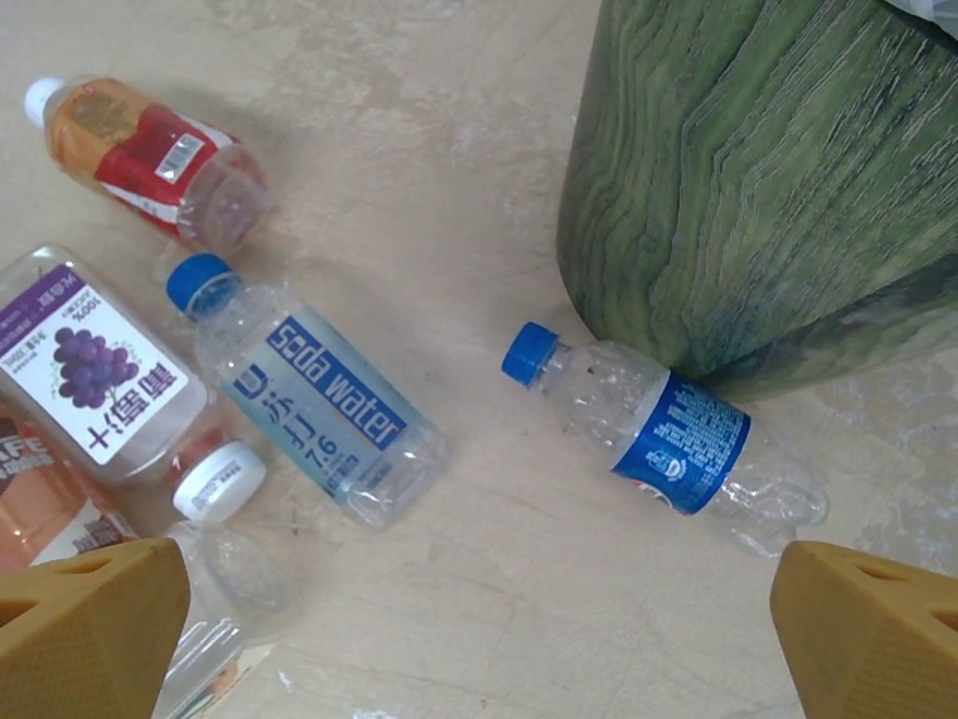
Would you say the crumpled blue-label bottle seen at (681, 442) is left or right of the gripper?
Right.
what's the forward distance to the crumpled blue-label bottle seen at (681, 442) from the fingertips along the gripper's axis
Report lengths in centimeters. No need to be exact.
15 centimeters.
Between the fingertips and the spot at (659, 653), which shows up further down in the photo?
The spot at (659, 653).
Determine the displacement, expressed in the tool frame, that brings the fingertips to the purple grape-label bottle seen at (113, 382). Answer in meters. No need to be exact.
0.17 meters to the left; 0.06 meters down; 0.16 meters forward.
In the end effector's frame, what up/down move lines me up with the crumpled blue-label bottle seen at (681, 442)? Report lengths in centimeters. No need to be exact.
8 centimeters down.
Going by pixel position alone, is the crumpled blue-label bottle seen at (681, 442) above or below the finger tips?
Above.
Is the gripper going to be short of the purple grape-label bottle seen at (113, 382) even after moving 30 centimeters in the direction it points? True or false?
False.
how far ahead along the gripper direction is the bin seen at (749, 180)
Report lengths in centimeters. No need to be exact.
9 centimeters.
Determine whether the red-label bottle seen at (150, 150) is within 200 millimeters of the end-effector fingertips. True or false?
False.
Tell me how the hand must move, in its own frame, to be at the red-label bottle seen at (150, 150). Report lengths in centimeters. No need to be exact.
16 centimeters to the left; 3 centimeters up; 23 centimeters forward.
